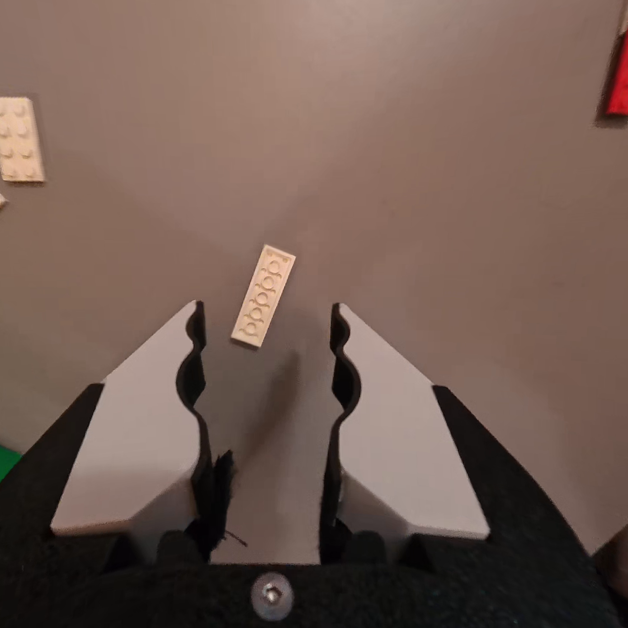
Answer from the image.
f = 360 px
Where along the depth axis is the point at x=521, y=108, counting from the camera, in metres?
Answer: About 0.191 m.
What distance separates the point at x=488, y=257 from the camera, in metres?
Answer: About 0.202 m.
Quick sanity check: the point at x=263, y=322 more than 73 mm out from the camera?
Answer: Yes.
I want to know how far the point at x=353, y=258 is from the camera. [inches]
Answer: About 7.4 in.
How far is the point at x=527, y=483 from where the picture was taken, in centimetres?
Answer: About 7.2 cm.
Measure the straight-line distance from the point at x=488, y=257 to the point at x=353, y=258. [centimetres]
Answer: About 7.0 cm.
